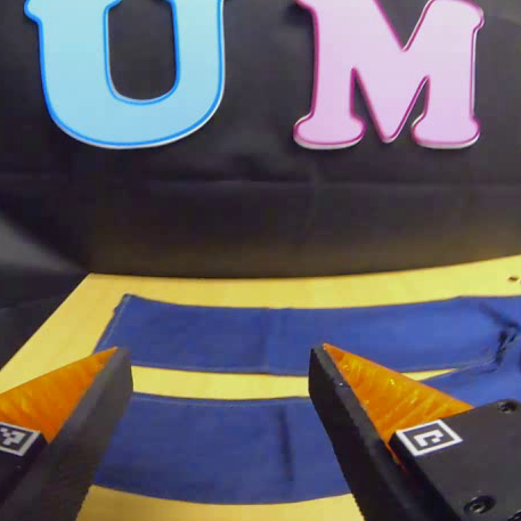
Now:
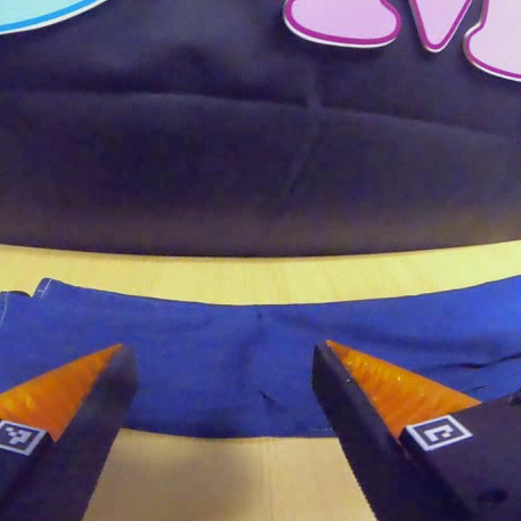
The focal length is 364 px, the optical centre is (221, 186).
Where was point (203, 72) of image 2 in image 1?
[252, 168]
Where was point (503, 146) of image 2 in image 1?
[450, 191]
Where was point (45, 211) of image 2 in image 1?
[148, 251]
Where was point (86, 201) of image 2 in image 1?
[178, 244]
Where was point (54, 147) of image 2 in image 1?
[162, 212]
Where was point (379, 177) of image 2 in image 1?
[361, 220]
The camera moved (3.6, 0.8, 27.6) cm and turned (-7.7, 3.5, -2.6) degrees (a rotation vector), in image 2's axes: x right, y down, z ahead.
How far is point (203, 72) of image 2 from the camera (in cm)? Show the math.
Match in image 1: (252, 168)
Lens distortion: too large to triangulate
Depth ≈ 33.0 cm
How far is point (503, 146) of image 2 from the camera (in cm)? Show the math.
Match in image 1: (450, 191)
Lens distortion: too large to triangulate
Depth ≈ 40.6 cm
